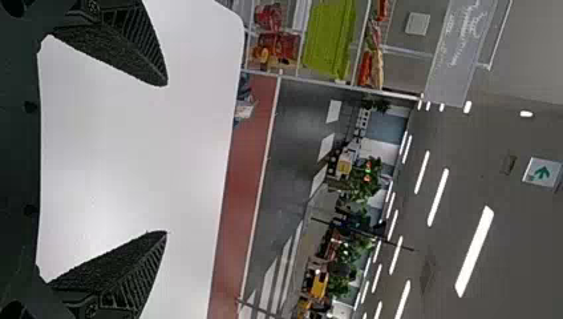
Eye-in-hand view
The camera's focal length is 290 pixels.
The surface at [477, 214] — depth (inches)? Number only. 157.6
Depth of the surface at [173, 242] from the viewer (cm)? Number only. 46.7
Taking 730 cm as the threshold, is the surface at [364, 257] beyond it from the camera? Yes
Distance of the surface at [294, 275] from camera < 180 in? No
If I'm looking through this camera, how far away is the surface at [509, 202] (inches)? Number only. 128.3
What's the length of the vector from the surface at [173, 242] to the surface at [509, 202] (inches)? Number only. 155.9
